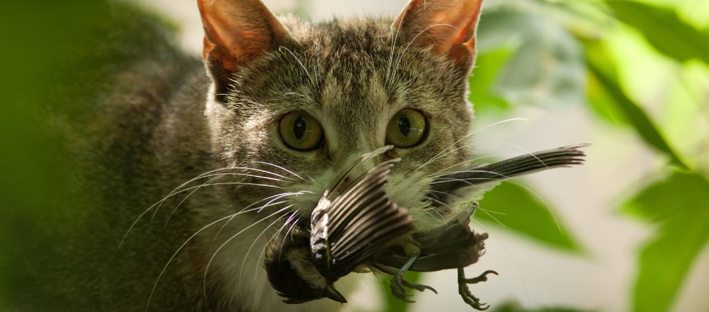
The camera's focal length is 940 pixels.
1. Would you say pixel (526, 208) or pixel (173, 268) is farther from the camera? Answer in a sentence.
It would be pixel (526, 208).
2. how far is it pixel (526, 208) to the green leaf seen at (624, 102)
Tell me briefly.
Straight line: 0.065 m.
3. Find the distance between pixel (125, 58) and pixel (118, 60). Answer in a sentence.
It's about 0.006 m.
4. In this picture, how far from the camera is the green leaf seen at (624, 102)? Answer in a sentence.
It's 0.418 m away.
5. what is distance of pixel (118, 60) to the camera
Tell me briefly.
Depth: 0.415 m.
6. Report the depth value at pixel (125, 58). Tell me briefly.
Looks like 0.420 m.
